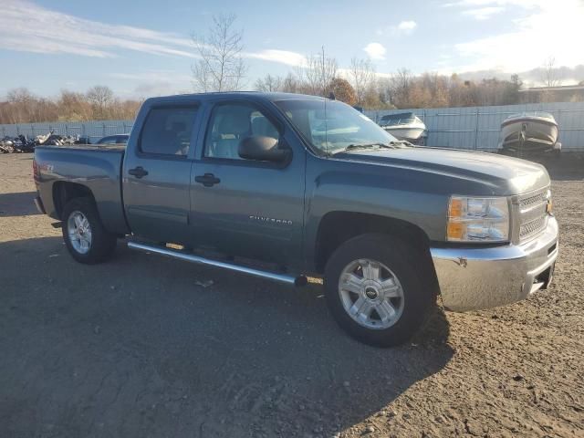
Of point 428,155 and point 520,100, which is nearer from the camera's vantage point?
point 428,155

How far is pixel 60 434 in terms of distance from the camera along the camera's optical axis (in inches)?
114

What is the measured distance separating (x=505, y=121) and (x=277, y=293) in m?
13.6

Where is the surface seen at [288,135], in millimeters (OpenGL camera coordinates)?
(-27, 711, -4195)

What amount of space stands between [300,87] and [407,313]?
1885 centimetres

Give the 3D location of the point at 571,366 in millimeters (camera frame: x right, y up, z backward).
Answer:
(1968, -1037, -3467)

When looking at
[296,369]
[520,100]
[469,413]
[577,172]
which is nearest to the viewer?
[469,413]

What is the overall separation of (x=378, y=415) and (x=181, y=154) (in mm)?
3161

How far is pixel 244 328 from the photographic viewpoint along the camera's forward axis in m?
4.25

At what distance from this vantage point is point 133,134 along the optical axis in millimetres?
5445

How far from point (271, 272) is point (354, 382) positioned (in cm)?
130

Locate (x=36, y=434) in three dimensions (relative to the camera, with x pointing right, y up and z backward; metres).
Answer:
(-1.51, -1.27, -2.91)

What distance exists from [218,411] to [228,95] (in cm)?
293

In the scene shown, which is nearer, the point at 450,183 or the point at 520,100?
the point at 450,183

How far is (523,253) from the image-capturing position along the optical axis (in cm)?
338

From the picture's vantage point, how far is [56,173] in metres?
6.20

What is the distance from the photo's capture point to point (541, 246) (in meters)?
3.60

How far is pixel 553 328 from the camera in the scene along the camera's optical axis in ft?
13.3

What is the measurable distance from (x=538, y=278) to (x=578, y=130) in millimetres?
20357

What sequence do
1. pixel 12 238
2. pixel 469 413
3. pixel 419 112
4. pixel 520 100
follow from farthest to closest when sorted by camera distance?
pixel 520 100 → pixel 419 112 → pixel 12 238 → pixel 469 413

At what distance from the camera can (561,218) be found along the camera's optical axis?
8258 millimetres

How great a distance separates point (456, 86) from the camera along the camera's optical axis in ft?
179

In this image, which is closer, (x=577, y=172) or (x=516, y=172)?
(x=516, y=172)
